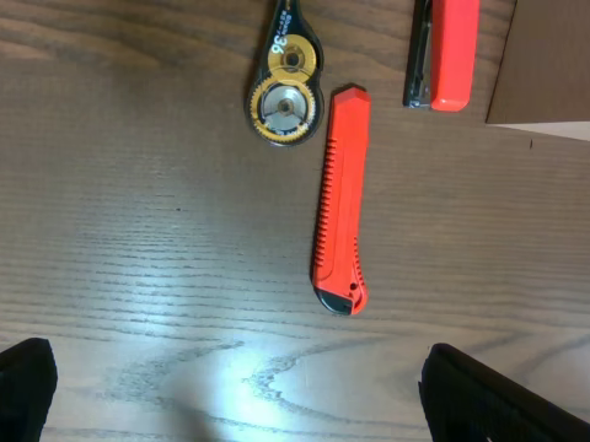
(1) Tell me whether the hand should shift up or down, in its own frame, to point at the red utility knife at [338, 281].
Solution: Shift down.
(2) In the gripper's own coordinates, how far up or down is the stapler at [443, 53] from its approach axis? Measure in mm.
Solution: It's 60mm up in the gripper's frame.
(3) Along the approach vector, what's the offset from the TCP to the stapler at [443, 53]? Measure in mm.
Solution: The stapler at [443, 53]: 165mm.
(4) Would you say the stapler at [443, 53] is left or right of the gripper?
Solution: Easy: right.
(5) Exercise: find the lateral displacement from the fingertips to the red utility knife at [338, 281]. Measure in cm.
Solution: From here, 6.8cm right.
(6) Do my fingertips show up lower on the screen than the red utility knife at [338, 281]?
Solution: Yes.
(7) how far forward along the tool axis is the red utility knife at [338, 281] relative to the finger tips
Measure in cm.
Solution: I'd say 15.0cm.
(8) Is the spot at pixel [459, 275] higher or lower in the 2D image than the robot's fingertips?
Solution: In the 2D image, the spot at pixel [459, 275] appears higher than the robot's fingertips.
